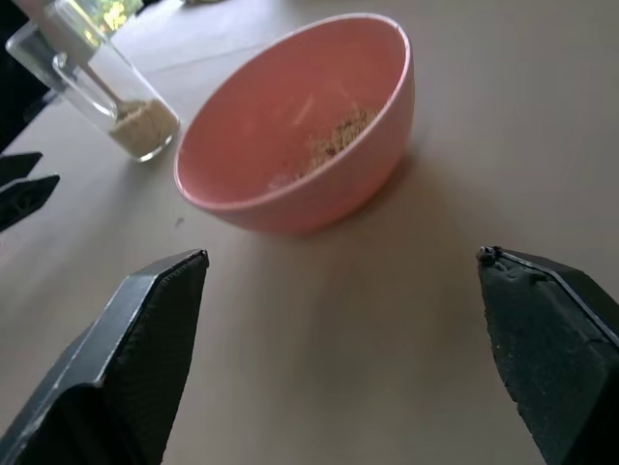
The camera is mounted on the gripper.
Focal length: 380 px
**depth from camera for the mug at pixel column 106, row 86
In cm, please. Roughly is fine. Answer in a sentence.**
The mug at pixel column 106, row 86 sits 30 cm from the camera.

**Determine whether the point at column 343, row 90 is positioned farther from the camera than the point at column 139, row 250. Write 1 for yes and 0 for no.**
0

**The point at column 111, row 194 and the point at column 521, row 332: which is further from the camera? Answer in a sentence.**
Given the point at column 111, row 194 and the point at column 521, row 332, the farther one from the lens is the point at column 111, row 194.

**What is the distance between the point at column 294, row 289 and the mug at pixel column 106, row 86, measured point to point? In cm, please. Roughly is fine. Answer in a sentence.**
The point at column 294, row 289 and the mug at pixel column 106, row 86 sit about 24 cm from each other.

**Identify the one closer to the camera: the point at column 313, row 157 or the point at column 146, row 202. Answer in a sentence.**
Of the point at column 313, row 157 and the point at column 146, row 202, the one in front from the camera's view is the point at column 313, row 157.

**does the point at column 294, row 289 exceed 10 cm in distance from the camera
Write 1 for yes and 0 for no.**
1

